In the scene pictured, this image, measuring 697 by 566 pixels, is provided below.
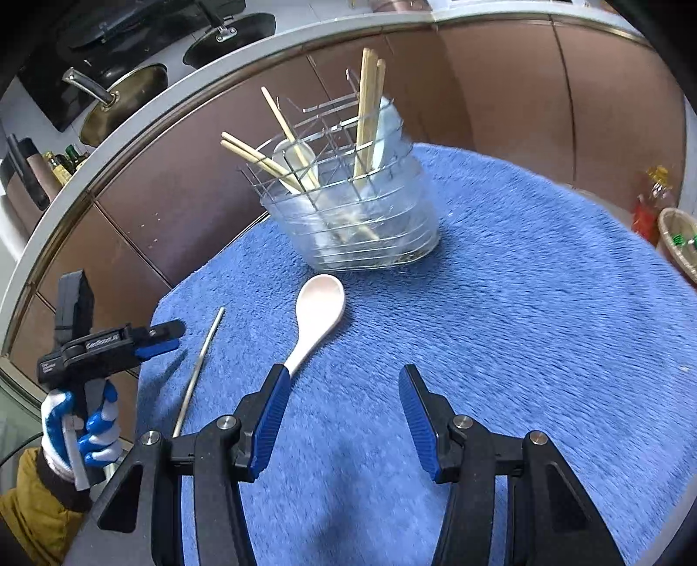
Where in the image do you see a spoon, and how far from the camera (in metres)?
(320, 305), 0.219 metres

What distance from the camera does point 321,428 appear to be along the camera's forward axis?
0.544ft

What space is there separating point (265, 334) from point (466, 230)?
0.212 m

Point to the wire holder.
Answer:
[353,218]

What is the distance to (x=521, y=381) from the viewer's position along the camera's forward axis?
129 millimetres

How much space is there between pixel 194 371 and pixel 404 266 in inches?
9.50

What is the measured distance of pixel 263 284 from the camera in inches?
11.93

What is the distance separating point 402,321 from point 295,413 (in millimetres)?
105

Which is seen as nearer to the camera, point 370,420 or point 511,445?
point 511,445

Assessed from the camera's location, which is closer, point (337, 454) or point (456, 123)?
point (337, 454)

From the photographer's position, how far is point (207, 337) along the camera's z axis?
0.910 feet

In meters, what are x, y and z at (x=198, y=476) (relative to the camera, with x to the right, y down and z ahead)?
(-0.037, 0.045, 0.050)

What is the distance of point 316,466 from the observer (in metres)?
0.150

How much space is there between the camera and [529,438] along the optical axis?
0.060m

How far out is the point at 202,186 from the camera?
452 millimetres

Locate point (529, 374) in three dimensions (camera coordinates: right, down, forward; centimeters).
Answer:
(11.1, 4.3, 12.9)

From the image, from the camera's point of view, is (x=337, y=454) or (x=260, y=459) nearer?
(x=260, y=459)

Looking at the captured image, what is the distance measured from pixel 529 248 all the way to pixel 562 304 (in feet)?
0.196

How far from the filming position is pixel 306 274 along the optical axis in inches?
10.95
